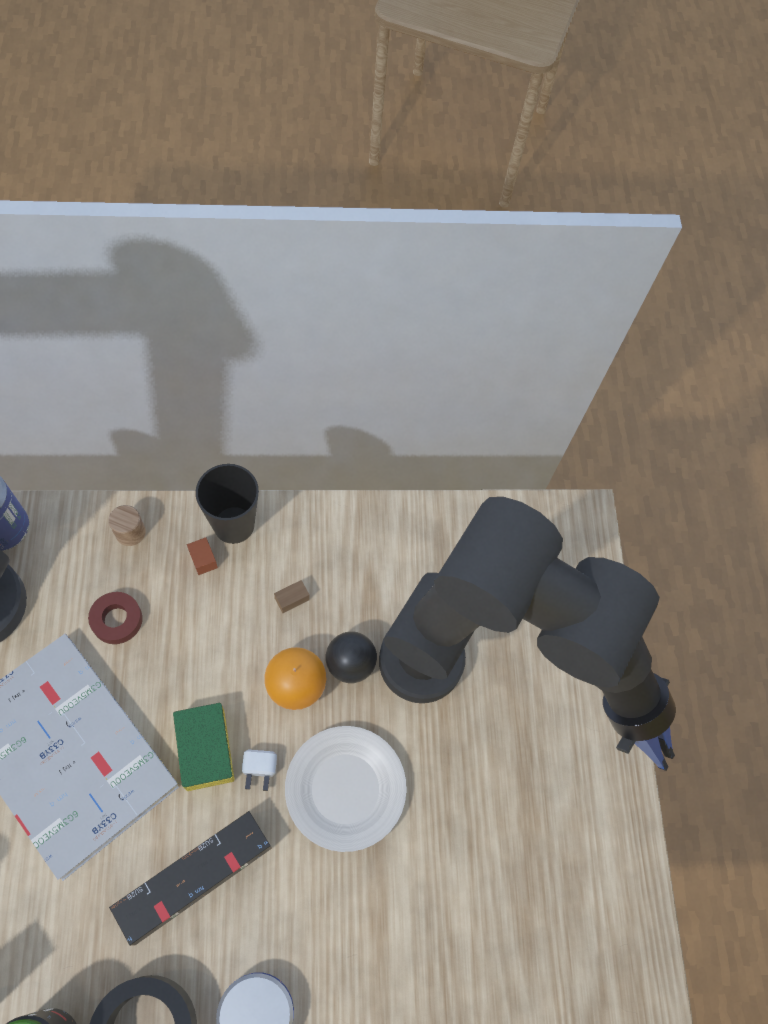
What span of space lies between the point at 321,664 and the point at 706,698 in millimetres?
1145

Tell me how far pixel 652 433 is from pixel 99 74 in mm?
1844

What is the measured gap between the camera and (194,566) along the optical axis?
4.143 feet

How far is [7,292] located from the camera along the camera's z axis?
1.193 m

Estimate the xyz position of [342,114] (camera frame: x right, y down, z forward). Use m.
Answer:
(-0.118, -1.132, 2.618)

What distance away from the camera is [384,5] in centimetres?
214.2

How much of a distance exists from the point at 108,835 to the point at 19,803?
11.5 centimetres

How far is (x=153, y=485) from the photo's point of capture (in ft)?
5.642

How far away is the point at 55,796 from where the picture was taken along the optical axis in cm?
110.5

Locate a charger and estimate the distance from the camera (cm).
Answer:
(259, 766), 113.4 cm

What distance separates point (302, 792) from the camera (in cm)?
114.0

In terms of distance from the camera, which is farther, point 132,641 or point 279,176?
point 279,176

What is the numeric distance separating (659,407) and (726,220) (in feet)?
2.186

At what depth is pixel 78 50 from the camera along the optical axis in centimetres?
265.2

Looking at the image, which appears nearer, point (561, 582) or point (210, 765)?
point (561, 582)

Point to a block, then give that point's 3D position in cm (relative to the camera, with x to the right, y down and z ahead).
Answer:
(291,596), at (-12.4, 11.3, 123.0)

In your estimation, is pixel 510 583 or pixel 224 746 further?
pixel 224 746

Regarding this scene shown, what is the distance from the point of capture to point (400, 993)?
1065mm

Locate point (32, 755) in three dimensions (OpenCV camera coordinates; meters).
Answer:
(-0.429, 0.297, 1.123)
